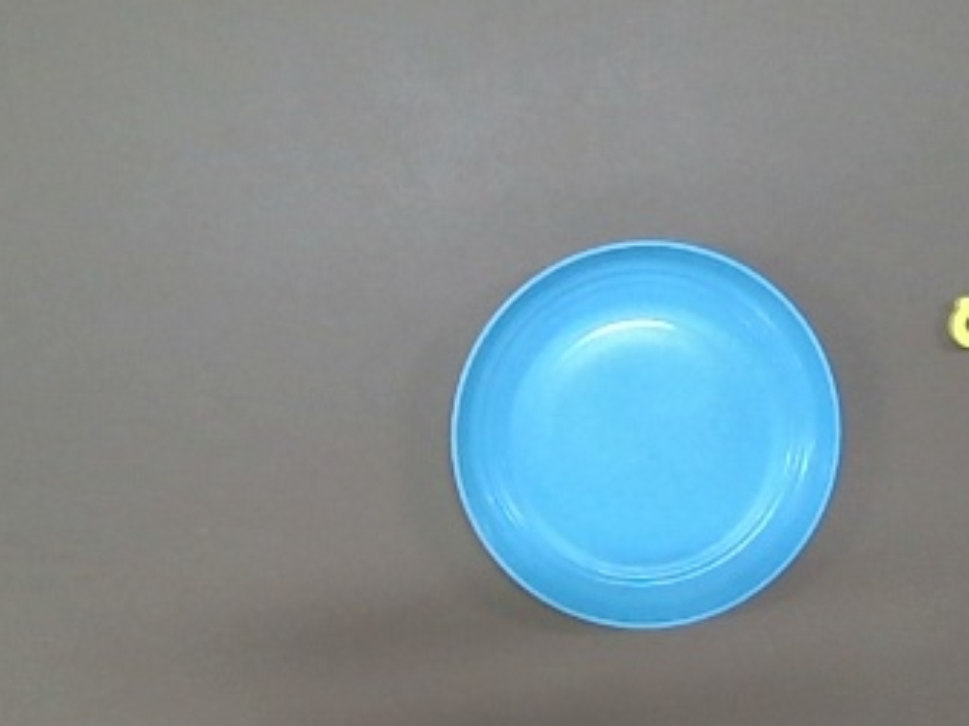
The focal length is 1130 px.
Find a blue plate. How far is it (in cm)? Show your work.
Pixel: (649, 400)
Opposite edges: (452, 433), (840, 433)
Apparent span = 840 - 452 = 388 px
Physical span ≈ 19.7 cm
Distance = focal length · physical span / apparent span = 1130 · 19.7 / 388 = 57.4 cm
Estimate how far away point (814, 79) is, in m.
0.565
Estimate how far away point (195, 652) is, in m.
0.610
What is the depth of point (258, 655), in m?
0.611
